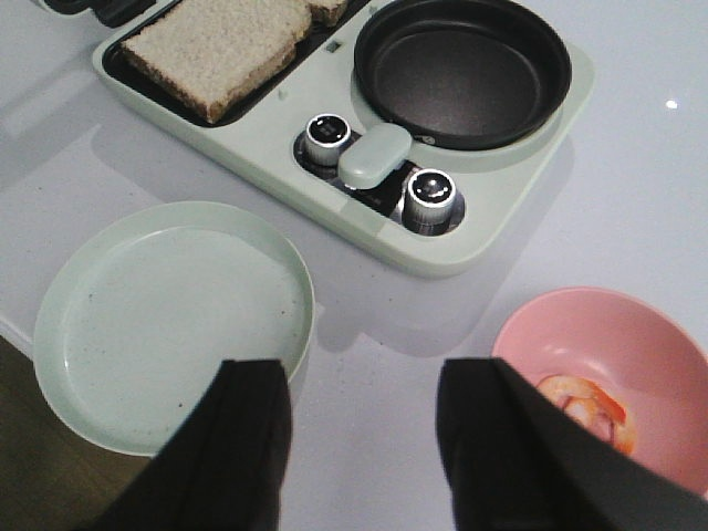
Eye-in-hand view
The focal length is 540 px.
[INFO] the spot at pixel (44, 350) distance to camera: 0.36 m.
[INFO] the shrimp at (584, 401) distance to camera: 0.35 m.
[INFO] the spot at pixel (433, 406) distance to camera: 0.37 m.
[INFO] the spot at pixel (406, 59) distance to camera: 0.46 m.
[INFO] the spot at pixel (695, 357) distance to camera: 0.33 m.
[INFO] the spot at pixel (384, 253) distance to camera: 0.37 m.
